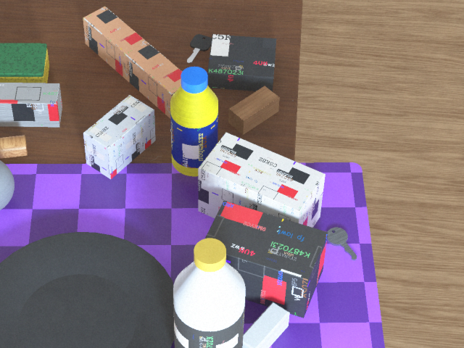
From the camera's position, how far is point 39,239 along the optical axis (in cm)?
133.7

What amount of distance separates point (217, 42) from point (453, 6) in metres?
1.468

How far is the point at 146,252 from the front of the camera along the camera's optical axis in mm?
1328

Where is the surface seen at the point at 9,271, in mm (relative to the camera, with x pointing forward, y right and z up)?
(1312, -244, -107)

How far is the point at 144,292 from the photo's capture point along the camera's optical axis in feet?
4.283

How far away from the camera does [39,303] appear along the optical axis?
4.265 ft

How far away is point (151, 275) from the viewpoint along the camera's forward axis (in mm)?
1313

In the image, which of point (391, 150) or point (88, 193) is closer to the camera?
point (88, 193)

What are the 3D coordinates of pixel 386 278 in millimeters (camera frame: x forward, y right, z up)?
(2350, 303, -204)

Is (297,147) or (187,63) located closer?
(187,63)

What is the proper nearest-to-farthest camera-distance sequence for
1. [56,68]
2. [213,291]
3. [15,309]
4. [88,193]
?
[213,291] → [15,309] → [88,193] → [56,68]

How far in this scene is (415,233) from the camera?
7.956ft

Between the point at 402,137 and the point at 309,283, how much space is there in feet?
4.538

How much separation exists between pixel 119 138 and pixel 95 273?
16.6 cm

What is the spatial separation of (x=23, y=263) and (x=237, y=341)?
28.1 centimetres

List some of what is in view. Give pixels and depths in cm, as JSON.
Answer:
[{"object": "box", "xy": [241, 62], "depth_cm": 152.2}, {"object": "key", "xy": [340, 241], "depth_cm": 136.6}]

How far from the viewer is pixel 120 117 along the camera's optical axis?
4.639ft

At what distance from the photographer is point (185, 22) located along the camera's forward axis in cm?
161.0
